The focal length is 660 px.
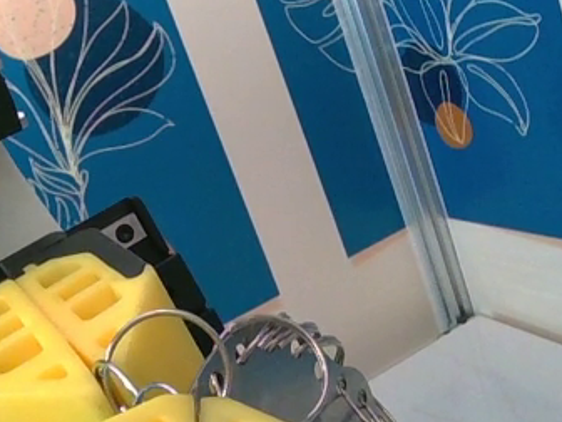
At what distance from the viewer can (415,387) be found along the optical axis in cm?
81.5

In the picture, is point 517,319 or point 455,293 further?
point 455,293

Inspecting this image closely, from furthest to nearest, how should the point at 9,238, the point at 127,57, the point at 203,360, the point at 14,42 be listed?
the point at 127,57 → the point at 14,42 → the point at 9,238 → the point at 203,360

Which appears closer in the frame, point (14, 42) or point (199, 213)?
point (14, 42)

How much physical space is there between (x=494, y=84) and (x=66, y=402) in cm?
70.4

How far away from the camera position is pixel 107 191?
74.3cm

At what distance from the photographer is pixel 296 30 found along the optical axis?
2.718 feet

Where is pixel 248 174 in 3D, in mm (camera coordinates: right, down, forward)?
(-42, -45, 821)

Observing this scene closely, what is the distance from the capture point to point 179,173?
30.72 inches

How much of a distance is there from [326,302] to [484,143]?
281mm

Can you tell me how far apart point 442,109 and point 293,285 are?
286 mm

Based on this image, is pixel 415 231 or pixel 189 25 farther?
pixel 415 231

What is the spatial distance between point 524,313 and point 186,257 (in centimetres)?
42.8

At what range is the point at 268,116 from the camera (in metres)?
0.825

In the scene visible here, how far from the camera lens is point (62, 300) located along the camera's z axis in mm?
141

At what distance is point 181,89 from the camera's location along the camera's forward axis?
0.771 metres

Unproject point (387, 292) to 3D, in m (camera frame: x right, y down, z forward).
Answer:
(0.143, 0.111, 0.934)

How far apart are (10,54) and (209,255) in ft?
1.084

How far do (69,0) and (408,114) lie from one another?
45.0 centimetres

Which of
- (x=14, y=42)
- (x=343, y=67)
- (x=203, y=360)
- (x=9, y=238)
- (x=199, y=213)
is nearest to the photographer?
(x=203, y=360)

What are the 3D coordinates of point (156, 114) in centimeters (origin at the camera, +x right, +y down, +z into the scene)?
(-14.7, -11.3, 76.0)

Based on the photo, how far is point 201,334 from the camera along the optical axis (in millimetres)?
145

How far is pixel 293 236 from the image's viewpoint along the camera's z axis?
0.859m
